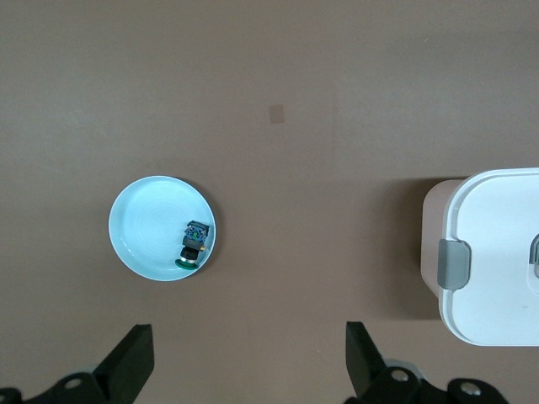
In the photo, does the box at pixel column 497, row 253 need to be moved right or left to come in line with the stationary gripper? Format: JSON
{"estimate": "left"}
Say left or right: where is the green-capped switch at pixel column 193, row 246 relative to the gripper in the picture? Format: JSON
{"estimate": "left"}
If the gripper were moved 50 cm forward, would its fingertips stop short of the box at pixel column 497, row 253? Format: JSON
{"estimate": false}
